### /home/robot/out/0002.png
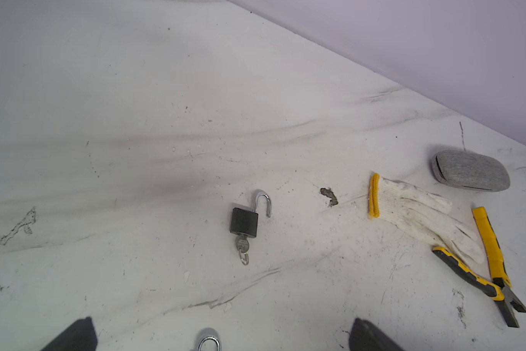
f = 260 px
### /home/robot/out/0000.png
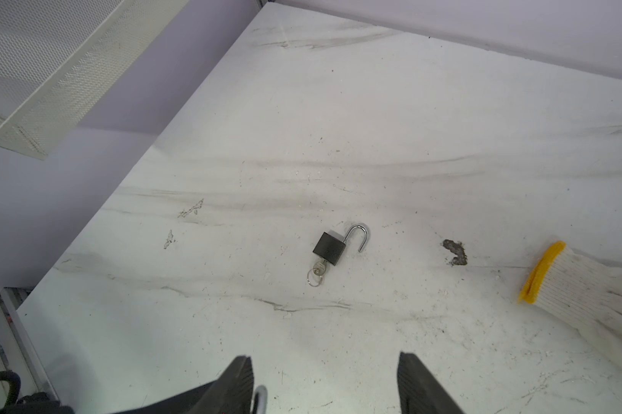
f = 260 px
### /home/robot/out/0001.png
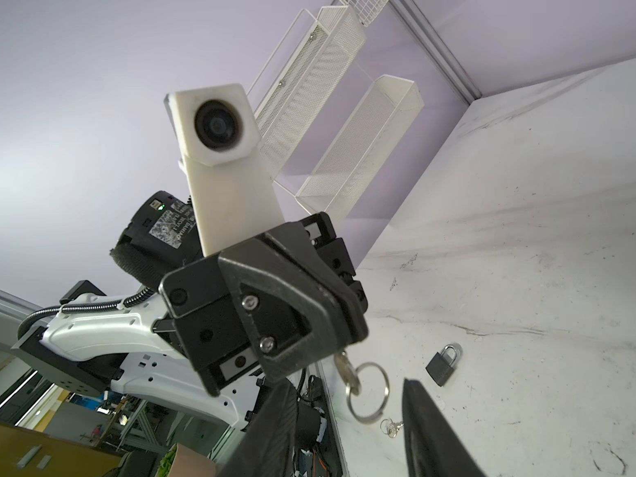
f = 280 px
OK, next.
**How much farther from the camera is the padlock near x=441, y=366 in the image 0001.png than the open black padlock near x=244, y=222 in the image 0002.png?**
6.0 cm

